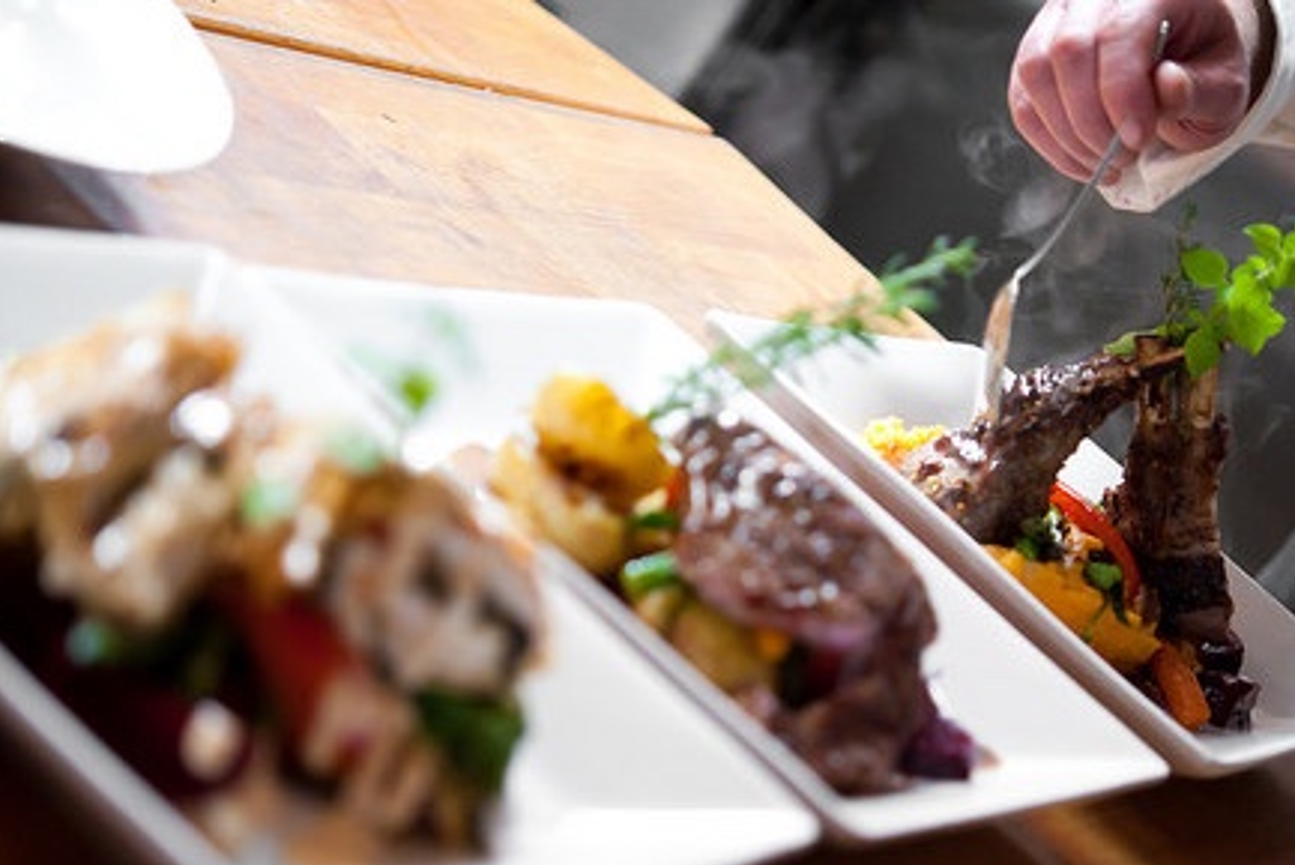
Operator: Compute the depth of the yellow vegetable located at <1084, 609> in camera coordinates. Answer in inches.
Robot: 38
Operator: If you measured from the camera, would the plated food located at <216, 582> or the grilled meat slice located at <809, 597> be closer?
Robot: plated food
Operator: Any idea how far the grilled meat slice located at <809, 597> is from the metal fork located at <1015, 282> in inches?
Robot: 12
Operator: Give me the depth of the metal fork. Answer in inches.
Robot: 40
